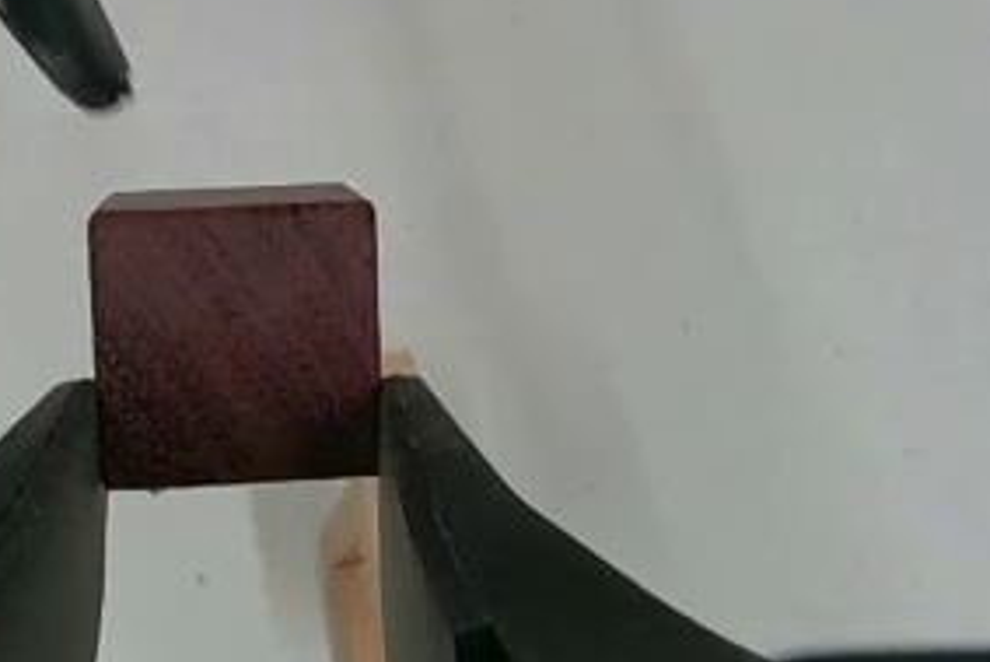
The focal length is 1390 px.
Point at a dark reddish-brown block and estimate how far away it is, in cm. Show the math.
Position in the image: (236, 295)
Endpoints: (230, 189), (243, 480)
Span in the image = √((243 - 230)² + (480 - 189)²) = 291 px
Real span ≈ 3.1 cm
Distance from the camera = focal length · real span / span in the image = 1390 · 3.1 / 291 = 14.8 cm
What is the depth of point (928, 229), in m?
0.583
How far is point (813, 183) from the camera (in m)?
0.586
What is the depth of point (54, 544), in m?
0.115
